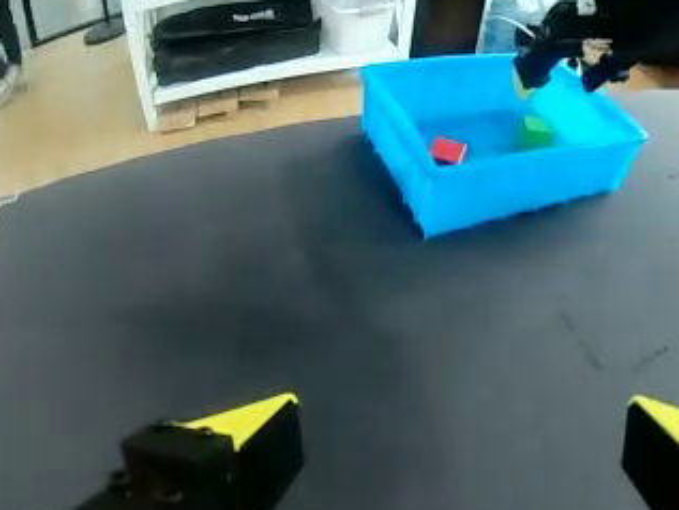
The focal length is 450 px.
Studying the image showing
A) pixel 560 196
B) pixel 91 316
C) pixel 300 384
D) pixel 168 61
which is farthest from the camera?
pixel 168 61

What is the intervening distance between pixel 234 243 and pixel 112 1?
3.080 meters

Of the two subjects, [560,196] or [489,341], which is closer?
[489,341]

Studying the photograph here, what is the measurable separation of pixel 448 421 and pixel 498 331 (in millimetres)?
76

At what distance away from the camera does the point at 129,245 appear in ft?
1.158

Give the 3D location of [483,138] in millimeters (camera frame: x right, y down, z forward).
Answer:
(143, -120, 432)

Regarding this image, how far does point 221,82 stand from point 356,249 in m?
1.612

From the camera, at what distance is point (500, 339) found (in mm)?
286

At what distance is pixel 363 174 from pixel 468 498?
0.282 m

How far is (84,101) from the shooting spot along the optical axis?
6.488 feet

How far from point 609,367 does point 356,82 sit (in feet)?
6.220

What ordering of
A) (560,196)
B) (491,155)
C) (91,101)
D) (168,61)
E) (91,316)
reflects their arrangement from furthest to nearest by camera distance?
(91,101) → (168,61) → (491,155) → (560,196) → (91,316)

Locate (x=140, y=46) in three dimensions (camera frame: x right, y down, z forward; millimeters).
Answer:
(-835, -779, 1522)

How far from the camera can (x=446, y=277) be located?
1.064ft

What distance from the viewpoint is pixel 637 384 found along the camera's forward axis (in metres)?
0.252

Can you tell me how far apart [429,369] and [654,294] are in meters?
0.202

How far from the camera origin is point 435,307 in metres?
0.307

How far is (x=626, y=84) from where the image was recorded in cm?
205.8

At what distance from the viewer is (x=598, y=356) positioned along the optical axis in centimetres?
27.1

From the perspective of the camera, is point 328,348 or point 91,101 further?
point 91,101

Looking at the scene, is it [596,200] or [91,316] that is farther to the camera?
[596,200]

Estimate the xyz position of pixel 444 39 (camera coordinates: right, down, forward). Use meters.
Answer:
(0.460, -1.039, 1.954)

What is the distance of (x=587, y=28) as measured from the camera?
23.6cm
